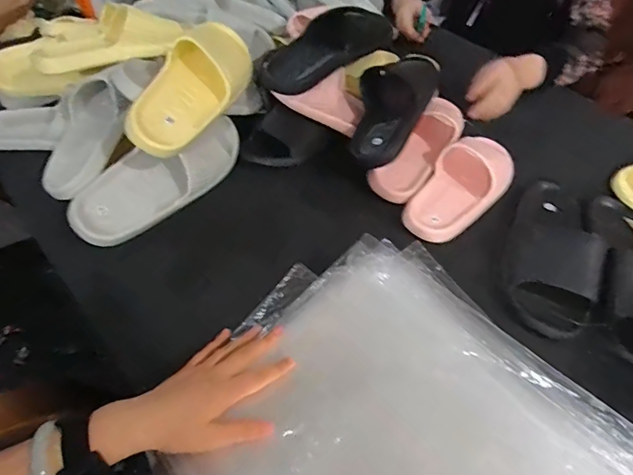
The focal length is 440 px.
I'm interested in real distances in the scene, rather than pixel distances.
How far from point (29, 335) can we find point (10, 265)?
19.6 centimetres

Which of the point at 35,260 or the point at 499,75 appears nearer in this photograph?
the point at 499,75

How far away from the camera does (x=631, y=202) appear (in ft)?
2.282

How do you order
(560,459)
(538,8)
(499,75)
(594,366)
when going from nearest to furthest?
1. (560,459)
2. (594,366)
3. (499,75)
4. (538,8)

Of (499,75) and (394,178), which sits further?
(499,75)

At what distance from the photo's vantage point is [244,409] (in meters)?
0.430

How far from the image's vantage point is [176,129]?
22.73 inches

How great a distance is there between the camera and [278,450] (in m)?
0.415

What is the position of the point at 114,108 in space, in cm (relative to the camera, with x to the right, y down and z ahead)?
(-29.1, -18.5, 63.7)

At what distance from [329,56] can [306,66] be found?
39 mm

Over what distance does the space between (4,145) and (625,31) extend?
1531mm

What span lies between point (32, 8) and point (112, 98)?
0.802 meters

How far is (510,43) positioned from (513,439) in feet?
3.204

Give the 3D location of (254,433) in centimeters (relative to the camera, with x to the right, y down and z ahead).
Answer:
(-5.9, 18.7, 42.2)

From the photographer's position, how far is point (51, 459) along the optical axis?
374 millimetres

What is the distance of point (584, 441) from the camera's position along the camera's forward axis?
1.337ft

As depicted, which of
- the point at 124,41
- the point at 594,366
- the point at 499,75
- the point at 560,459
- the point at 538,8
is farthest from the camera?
the point at 538,8

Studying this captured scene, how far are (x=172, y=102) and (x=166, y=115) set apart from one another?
0.82 inches

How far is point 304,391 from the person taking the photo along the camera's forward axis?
0.449m

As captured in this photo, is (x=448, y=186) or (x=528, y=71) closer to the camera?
(x=448, y=186)

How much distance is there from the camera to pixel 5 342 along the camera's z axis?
92.2cm

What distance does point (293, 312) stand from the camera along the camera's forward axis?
0.506 metres

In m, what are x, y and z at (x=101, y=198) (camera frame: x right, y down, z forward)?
(-0.285, -0.052, 0.586)
